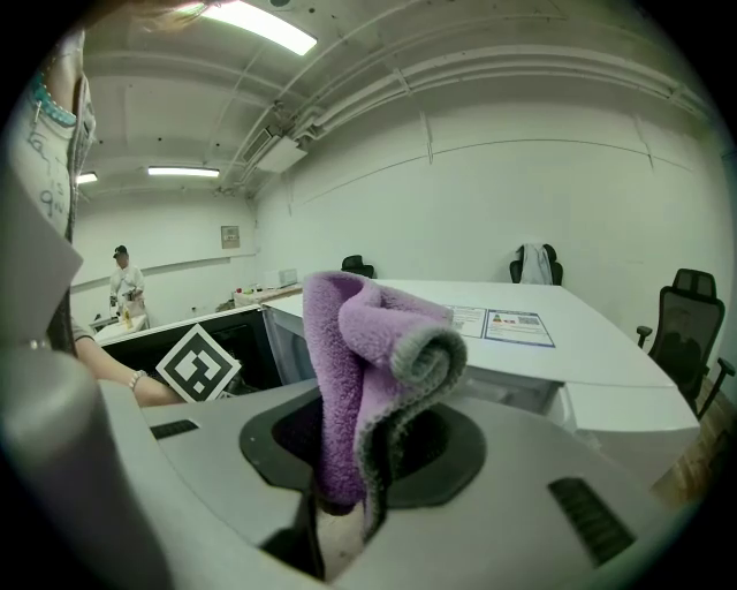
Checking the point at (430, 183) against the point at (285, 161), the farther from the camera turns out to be the point at (285, 161).
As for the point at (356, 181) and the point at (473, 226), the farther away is the point at (356, 181).
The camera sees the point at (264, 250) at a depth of 12.7 feet.
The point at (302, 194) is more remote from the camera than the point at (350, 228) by 1.5 feet.
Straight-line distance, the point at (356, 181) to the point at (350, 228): 2.1 feet.
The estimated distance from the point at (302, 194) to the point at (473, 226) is 9.0 feet.
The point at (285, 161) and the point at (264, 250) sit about 7.4 feet from each other.
